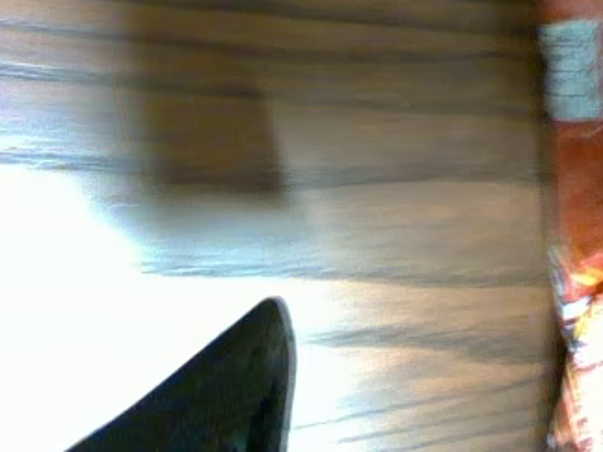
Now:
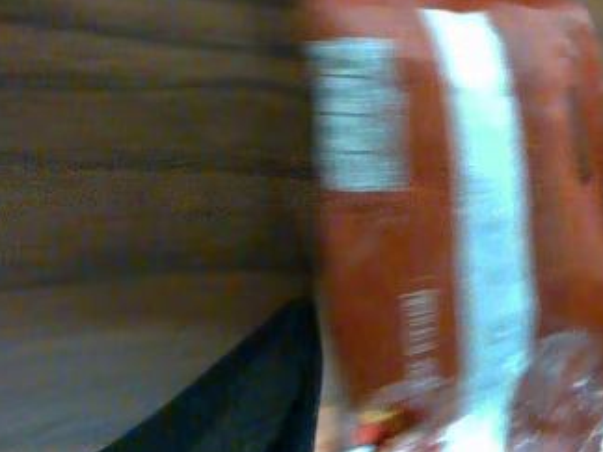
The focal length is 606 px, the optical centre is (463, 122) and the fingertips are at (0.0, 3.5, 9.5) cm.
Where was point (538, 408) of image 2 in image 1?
out of view
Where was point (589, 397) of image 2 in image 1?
out of view
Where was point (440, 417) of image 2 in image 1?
out of view
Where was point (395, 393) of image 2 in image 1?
out of view
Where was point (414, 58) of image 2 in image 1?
out of view
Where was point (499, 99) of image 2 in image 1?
out of view
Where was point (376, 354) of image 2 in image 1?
[590, 230]
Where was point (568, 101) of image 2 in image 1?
out of view
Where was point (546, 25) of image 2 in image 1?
out of view
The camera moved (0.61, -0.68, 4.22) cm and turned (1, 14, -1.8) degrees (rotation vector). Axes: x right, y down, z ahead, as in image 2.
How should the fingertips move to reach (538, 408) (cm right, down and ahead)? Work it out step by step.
Match in image 1: out of view, so can't triangulate
Depth by eye: about 8.8 cm
Right of the camera = (x - centre x) * depth / focal length = (538 - 463) * 8.8 / 606 = 1.1 cm
Down from the camera = (y - centre y) * depth / focal length = (408 - 122) * 8.8 / 606 = 4.2 cm
Offset = (right, down, depth) - fingertips = (1.1, 4.2, 8.8) - (0.0, 3.5, 9.5) = (1.1, 0.7, -0.7) cm
Between the fingers? yes
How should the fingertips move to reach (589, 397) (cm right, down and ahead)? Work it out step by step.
Match in image 1: out of view, so can't triangulate
Depth by eye: about 9.2 cm
Right of the camera = (x - centre x) * depth / focal length = (589 - 463) * 9.2 / 606 = 1.9 cm
Down from the camera = (y - centre y) * depth / focal length = (397 - 122) * 9.2 / 606 = 4.2 cm
Offset = (right, down, depth) - fingertips = (1.9, 4.2, 9.2) - (0.0, 3.5, 9.5) = (1.9, 0.7, -0.3) cm
Between the fingers? yes
